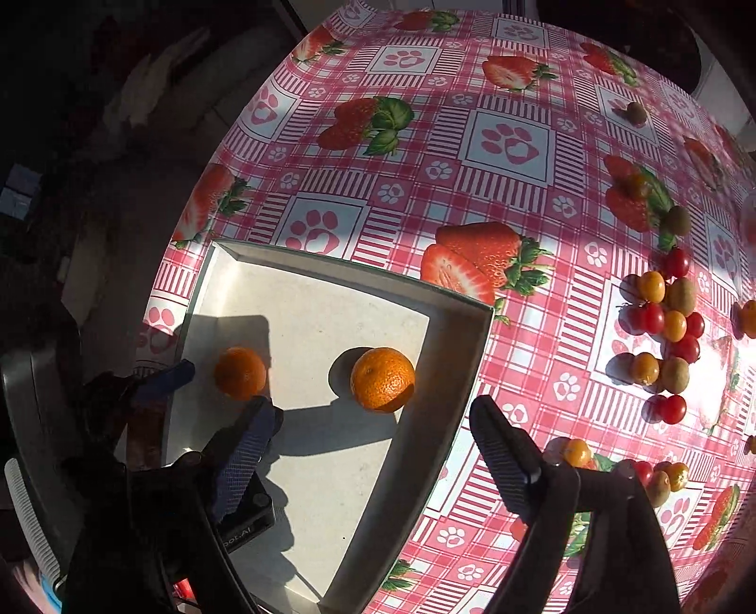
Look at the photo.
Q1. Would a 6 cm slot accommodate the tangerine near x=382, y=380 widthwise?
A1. yep

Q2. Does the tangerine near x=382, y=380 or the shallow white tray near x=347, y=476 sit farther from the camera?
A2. The shallow white tray is further.

